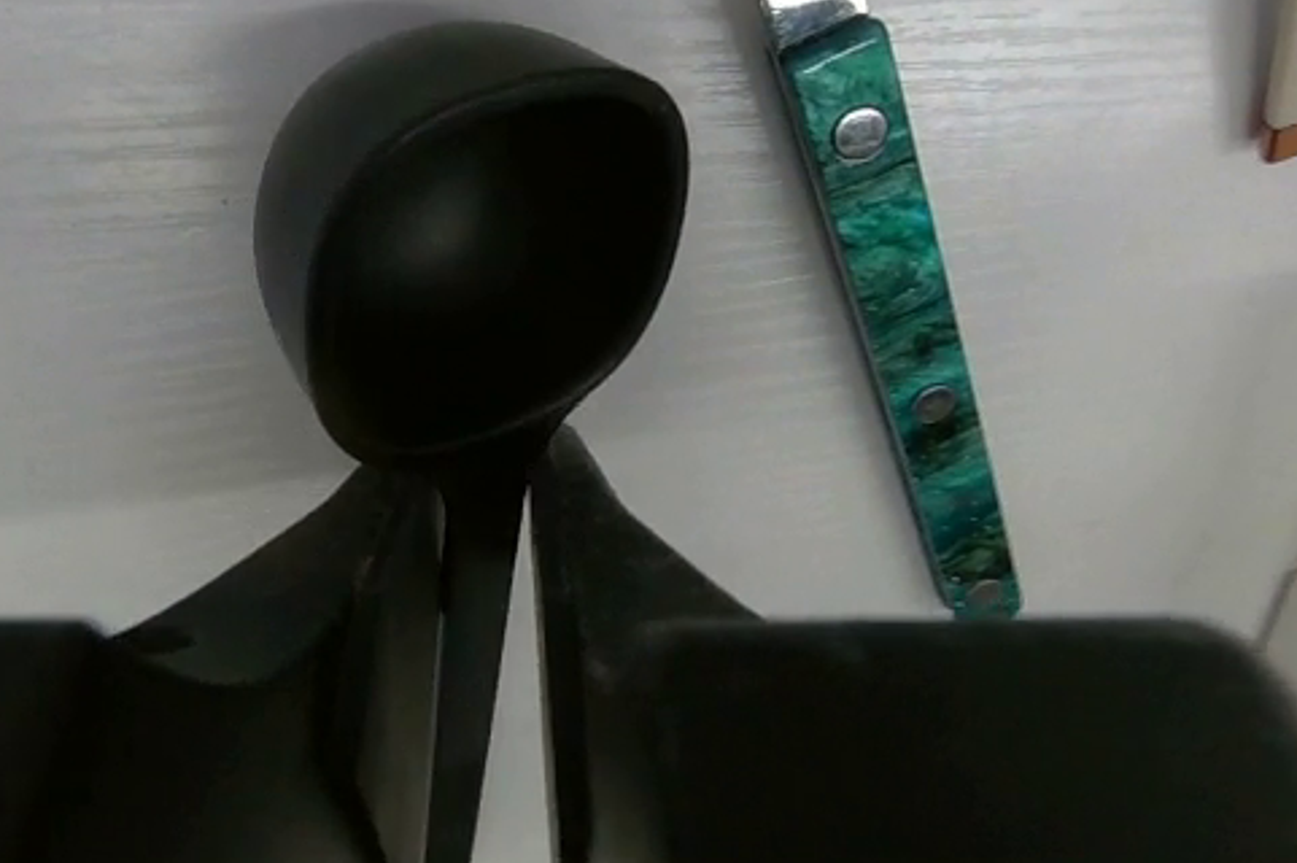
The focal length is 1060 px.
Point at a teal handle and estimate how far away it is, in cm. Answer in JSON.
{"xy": [842, 74], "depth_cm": 12.0}
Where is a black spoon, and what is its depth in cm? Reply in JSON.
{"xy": [473, 190], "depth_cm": 11.4}
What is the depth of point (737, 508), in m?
0.166
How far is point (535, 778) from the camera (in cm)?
19.6
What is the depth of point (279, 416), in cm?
14.6
